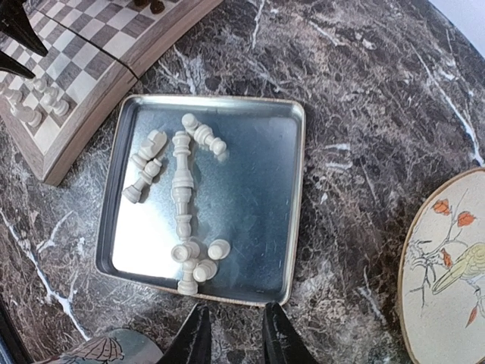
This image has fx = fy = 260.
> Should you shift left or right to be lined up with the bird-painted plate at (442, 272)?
right
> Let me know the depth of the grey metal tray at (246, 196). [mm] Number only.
211
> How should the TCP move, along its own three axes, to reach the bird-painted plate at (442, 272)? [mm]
right by 185 / down by 60 / forward by 60
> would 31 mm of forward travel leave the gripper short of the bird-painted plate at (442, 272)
Yes.
